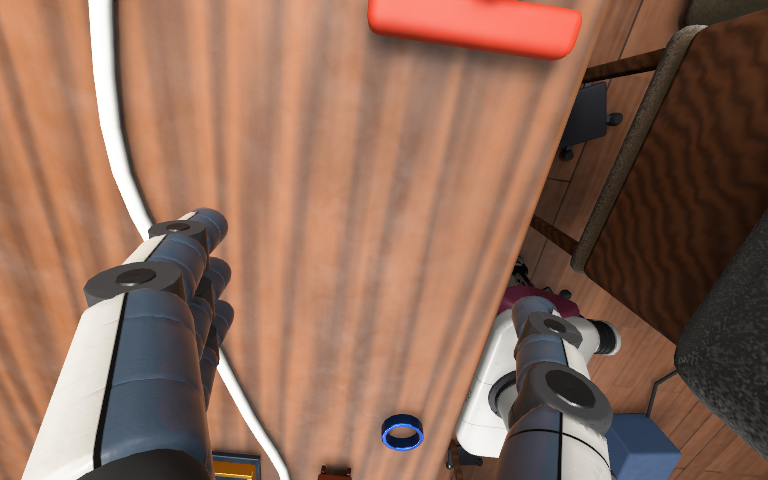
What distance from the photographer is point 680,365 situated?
1.102 feet

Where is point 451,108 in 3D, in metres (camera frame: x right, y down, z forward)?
(0.068, -0.132, 0.283)

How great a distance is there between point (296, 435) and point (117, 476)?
557 millimetres

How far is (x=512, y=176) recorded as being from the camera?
1.015 ft

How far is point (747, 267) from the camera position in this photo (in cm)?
28.4

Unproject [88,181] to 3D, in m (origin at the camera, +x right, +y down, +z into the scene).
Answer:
(-0.329, -0.065, 0.314)

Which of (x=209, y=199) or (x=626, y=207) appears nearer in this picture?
(x=209, y=199)

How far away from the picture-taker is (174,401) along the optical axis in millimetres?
42

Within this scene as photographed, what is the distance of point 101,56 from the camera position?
10.06 inches

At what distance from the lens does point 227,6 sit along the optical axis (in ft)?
0.828

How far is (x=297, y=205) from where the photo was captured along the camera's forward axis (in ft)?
1.062

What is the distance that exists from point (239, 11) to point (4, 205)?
357 mm

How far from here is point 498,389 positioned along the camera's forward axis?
0.732 metres

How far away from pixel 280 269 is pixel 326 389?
216 mm

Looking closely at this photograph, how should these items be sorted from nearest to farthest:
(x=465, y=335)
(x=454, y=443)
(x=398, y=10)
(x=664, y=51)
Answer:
(x=398, y=10) → (x=465, y=335) → (x=664, y=51) → (x=454, y=443)

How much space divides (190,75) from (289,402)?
17.96 inches

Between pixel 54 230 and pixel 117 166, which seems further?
pixel 54 230

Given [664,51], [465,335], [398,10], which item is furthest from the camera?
[664,51]

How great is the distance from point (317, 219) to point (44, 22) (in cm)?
30.0

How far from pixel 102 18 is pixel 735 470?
3.352 meters

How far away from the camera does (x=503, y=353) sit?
699 mm

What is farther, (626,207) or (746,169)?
(626,207)

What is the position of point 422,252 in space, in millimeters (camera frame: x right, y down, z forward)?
(47, 15, 346)
